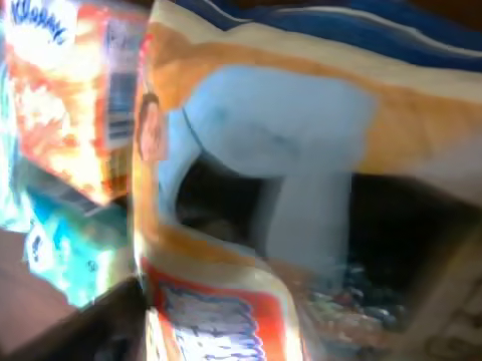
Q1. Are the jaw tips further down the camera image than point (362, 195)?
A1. yes

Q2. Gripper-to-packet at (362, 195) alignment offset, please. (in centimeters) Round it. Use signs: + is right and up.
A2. [2, 4]

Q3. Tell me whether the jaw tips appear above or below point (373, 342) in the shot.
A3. above

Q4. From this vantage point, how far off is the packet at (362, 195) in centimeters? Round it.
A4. 6

